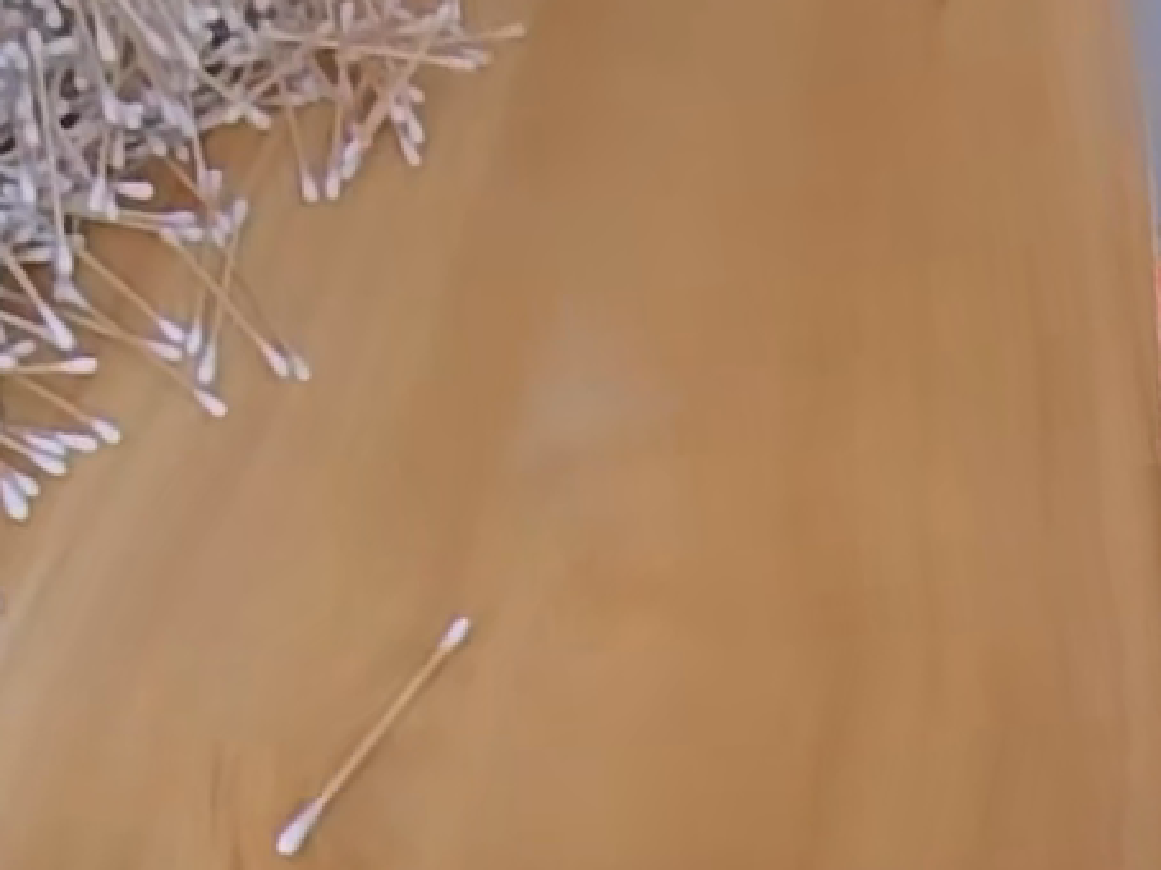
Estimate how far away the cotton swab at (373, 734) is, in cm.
40.2
